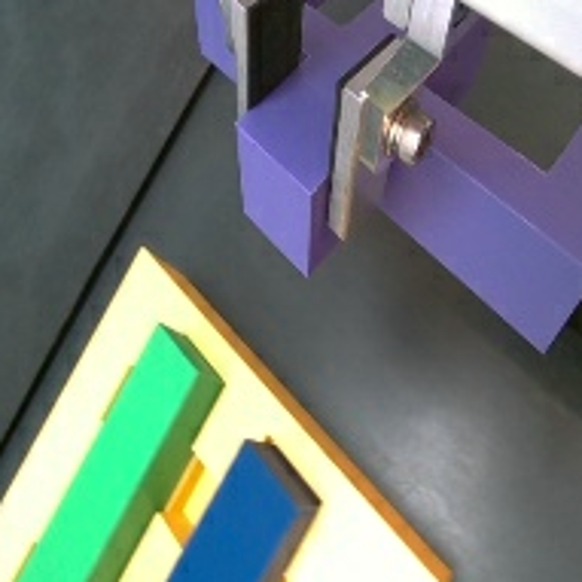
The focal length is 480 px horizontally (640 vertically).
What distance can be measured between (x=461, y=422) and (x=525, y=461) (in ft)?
0.113

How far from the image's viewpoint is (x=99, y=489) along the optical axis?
0.841 ft

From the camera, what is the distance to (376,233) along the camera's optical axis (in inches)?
12.46

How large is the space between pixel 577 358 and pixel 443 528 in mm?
100

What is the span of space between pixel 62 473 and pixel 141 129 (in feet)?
0.674

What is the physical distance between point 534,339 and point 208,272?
0.829ft

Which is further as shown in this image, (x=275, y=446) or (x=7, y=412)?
(x=7, y=412)

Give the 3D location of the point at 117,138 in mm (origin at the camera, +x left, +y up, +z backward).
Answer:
(142, 93, -380)

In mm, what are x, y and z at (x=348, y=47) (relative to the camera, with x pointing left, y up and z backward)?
(-20, 64, -165)

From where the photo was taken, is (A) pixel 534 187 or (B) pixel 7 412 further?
(B) pixel 7 412

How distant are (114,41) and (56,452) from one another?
0.236 m

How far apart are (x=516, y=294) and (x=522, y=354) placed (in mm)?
141

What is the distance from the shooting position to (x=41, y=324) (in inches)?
15.16

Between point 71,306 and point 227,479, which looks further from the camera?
point 71,306

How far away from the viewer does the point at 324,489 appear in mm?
240

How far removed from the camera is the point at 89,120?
371mm

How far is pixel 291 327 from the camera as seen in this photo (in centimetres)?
32.5

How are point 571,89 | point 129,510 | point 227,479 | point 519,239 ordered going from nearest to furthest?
point 519,239 < point 227,479 < point 129,510 < point 571,89

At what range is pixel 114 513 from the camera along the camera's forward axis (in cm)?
25.0

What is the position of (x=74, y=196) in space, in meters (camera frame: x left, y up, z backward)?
(0.175, 0.057, -0.377)

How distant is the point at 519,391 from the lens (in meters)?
0.266

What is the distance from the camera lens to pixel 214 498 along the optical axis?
0.759 ft

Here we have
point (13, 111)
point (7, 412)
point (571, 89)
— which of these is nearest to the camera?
point (571, 89)
